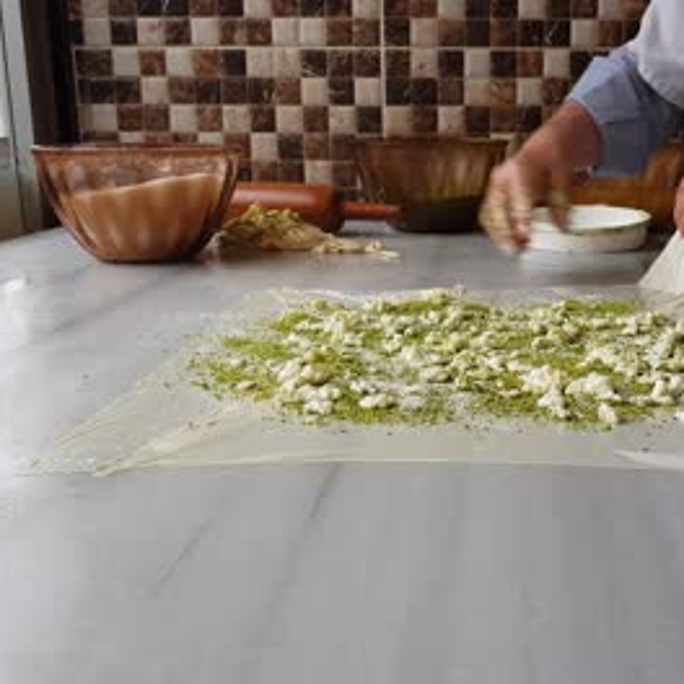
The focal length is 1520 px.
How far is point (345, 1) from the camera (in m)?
2.488
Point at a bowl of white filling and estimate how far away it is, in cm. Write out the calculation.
Position in the image: (592, 229)
Endpoints: (535, 231), (646, 226)
Span in the image = √((646 - 535)² + (231 - 226)²) = 111 px
Actual span ≈ 15.5 cm
Distance = focal length · actual span / span in the image = 1520 · 15.5 / 111 = 212.3 cm
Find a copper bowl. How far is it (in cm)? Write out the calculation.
Position in the image: (138, 198)
Endpoints: (45, 193), (229, 200)
Span in the image = √((229 - 45)² + (200 - 193)²) = 184 px
Actual span ≈ 23.8 cm
Distance = focal length · actual span / span in the image = 1520 · 23.8 / 184 = 196.6 cm
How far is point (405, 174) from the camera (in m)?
2.288
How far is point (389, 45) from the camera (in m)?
2.507
